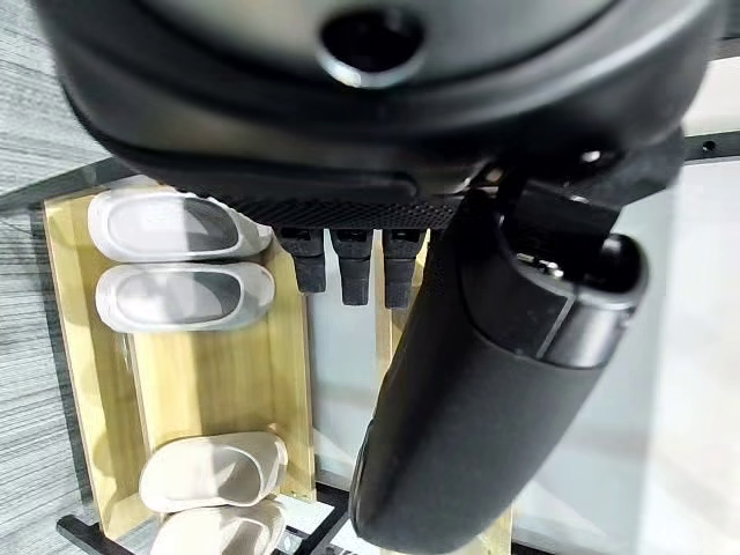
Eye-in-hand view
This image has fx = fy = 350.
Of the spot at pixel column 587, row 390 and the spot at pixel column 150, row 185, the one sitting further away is the spot at pixel column 150, row 185.
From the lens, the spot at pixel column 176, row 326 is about 0.45 metres away.
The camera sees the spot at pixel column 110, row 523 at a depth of 0.55 metres.
